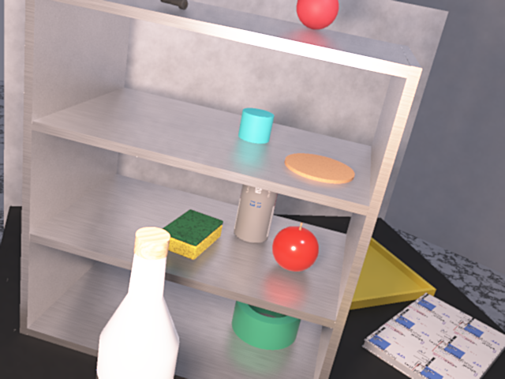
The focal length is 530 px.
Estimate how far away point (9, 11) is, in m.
0.938
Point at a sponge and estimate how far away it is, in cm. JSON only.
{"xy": [192, 233], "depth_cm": 71.4}
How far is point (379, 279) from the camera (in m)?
1.079
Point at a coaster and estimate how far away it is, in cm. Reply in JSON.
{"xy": [319, 168], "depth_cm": 65.1}
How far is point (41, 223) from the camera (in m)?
0.713
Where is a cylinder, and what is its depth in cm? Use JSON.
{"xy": [256, 125], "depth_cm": 70.3}
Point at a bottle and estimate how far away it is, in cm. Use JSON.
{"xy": [141, 319], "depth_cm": 47.6}
